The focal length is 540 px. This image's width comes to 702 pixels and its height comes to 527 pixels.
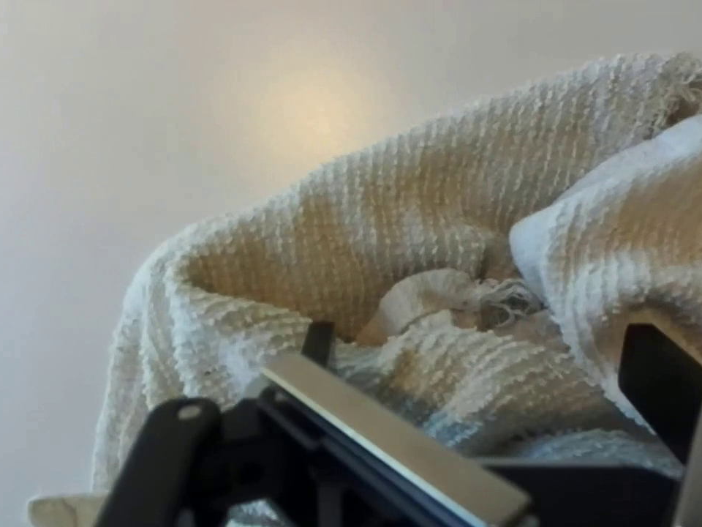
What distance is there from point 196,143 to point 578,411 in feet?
0.585

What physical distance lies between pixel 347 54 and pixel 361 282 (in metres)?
0.104

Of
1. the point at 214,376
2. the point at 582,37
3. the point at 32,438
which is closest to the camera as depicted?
the point at 214,376

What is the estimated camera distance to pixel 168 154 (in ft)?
0.759

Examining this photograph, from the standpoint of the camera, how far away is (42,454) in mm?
243

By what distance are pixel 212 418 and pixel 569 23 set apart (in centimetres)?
18.8

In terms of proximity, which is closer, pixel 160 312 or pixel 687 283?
pixel 687 283

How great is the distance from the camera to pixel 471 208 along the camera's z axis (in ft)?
0.547

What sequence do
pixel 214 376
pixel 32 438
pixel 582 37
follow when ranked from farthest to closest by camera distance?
pixel 32 438 → pixel 582 37 → pixel 214 376

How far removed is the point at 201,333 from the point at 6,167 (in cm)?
16.0

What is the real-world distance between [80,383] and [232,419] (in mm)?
164

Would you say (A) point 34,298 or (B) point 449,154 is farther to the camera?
(A) point 34,298

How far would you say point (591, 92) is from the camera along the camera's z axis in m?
0.163

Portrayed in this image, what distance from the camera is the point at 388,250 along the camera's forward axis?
162 mm

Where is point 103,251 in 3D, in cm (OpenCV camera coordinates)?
(-10.6, -0.5, 23.8)

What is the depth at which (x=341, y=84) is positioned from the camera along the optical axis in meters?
0.216

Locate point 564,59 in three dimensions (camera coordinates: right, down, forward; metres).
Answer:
(0.081, -0.077, 0.199)

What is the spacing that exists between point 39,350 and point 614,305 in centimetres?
23.4

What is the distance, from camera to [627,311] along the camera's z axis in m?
0.127

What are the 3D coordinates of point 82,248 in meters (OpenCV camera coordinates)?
(-0.116, -0.006, 0.240)

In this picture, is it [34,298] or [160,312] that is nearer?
[160,312]

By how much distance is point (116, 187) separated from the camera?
9.30 inches

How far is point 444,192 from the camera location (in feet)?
0.542
